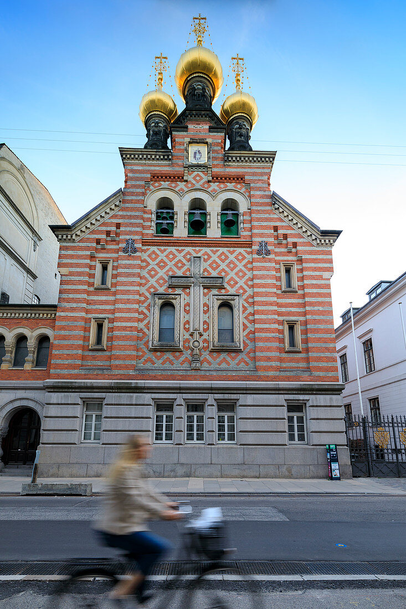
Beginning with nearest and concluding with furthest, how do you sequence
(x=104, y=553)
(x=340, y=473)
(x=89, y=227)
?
(x=104, y=553) < (x=340, y=473) < (x=89, y=227)

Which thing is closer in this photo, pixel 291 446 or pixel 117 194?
pixel 291 446

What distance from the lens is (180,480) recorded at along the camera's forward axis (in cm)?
1889

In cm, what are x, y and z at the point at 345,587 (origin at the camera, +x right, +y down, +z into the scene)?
(217, 428, 640)

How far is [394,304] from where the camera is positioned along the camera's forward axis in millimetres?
29062

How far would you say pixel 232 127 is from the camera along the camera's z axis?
3055 centimetres

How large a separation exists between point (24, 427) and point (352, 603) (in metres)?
20.6

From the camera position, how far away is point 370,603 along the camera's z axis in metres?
5.82

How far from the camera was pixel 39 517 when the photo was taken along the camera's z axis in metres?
11.2

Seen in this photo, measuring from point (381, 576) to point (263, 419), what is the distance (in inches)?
546

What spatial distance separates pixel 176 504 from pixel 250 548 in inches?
145

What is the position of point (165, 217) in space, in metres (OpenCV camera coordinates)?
(-2.18, -5.01, 24.41)

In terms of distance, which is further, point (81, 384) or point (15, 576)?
point (81, 384)

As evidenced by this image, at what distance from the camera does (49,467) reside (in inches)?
780

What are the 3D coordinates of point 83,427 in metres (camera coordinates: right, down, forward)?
(-5.92, 6.10, 20.91)

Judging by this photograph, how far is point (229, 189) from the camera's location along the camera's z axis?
2473 centimetres

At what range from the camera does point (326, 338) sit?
22000 mm

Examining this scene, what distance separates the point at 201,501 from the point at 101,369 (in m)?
9.76

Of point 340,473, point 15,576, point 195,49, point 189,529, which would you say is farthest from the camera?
point 195,49

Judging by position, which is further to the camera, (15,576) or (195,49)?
(195,49)

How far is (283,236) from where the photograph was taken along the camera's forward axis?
935 inches

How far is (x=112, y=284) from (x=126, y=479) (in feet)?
60.7

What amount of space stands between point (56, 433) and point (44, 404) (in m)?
1.60
